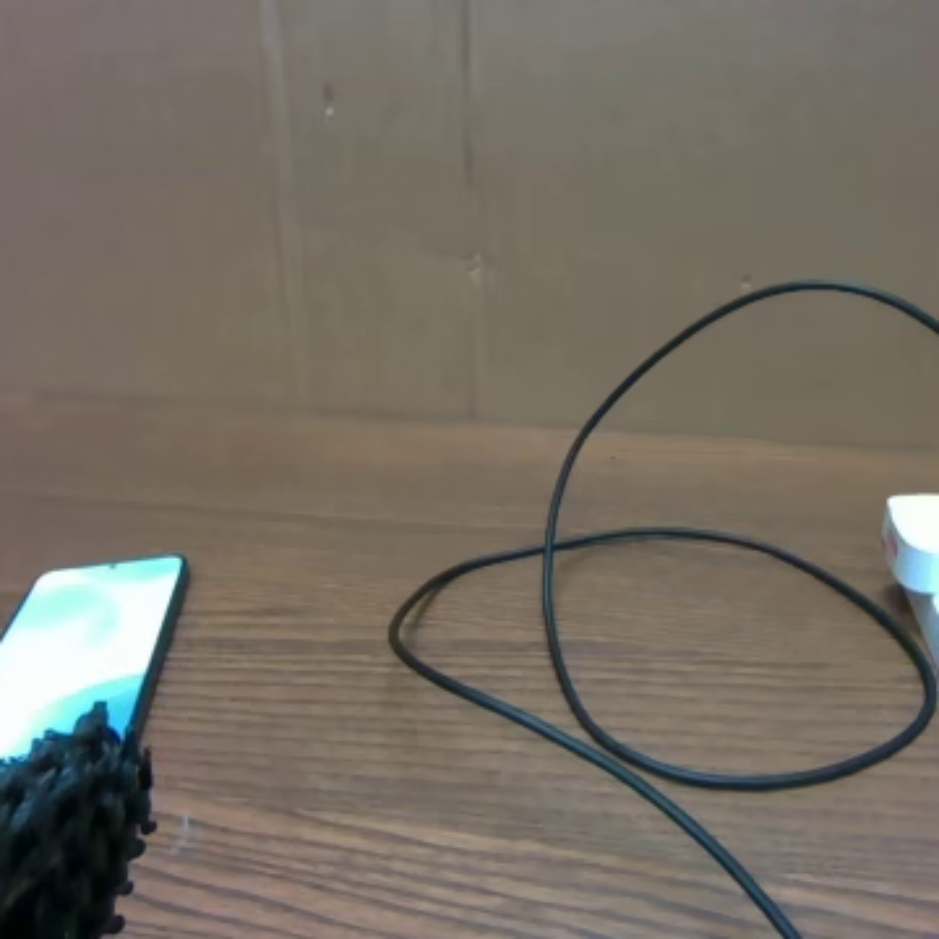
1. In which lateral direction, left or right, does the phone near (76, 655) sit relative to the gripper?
Left.
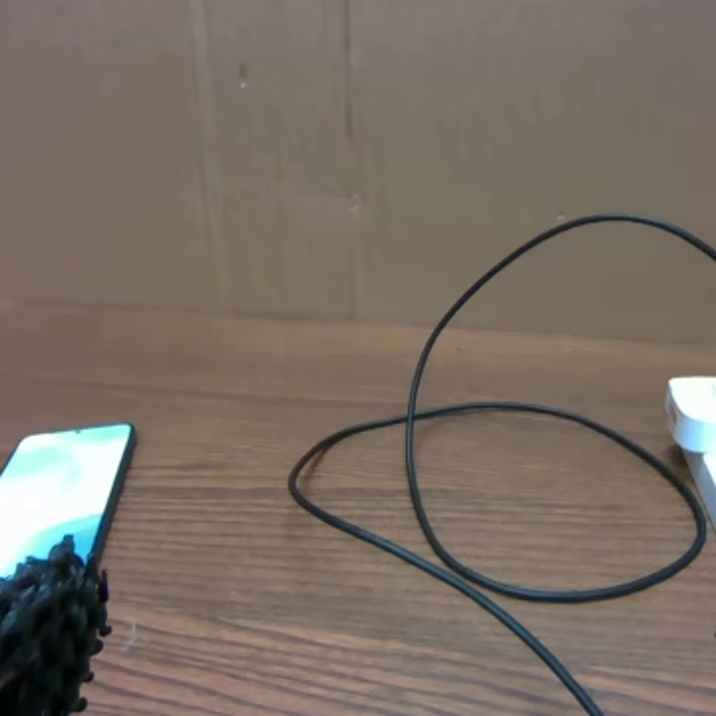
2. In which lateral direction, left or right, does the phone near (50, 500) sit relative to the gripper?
Left.
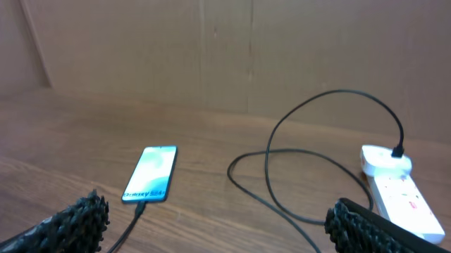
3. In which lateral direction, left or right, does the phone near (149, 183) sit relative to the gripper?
Left.
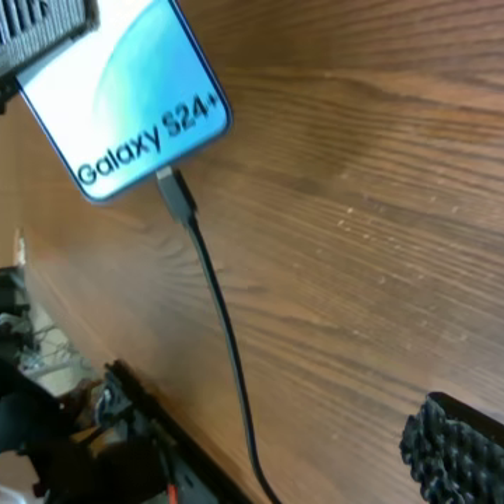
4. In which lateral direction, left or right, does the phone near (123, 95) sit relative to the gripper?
Left.
